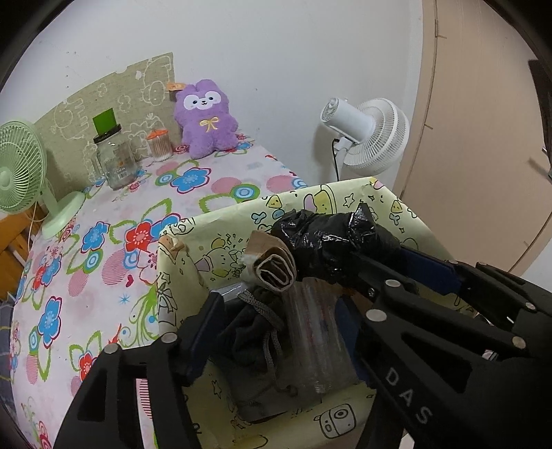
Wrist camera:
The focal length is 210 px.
> Which is nearer to the camera, would you say: the surface at (348, 81) or the surface at (198, 117)?
the surface at (198, 117)
> the camera and the surface at (222, 154) more than 200 mm apart?
yep
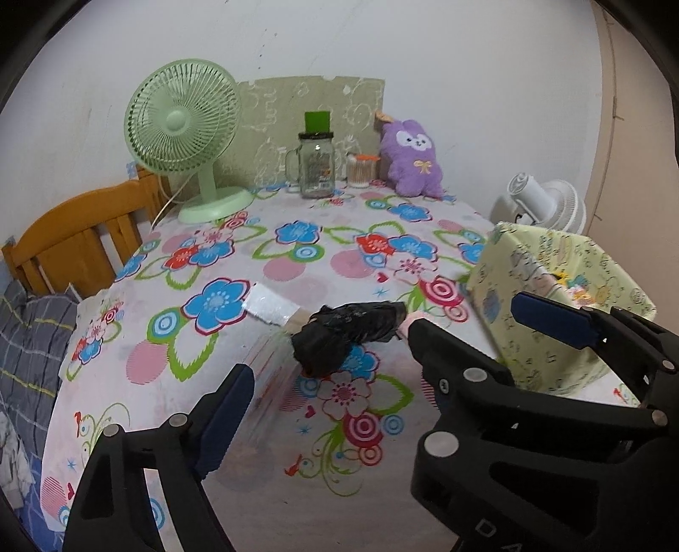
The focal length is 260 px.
> Which is nearer to the camera, would you say: the surface at (284, 301) or the surface at (221, 202)?
the surface at (284, 301)
> the camera and the surface at (161, 154) more than 100 mm apart?
yep
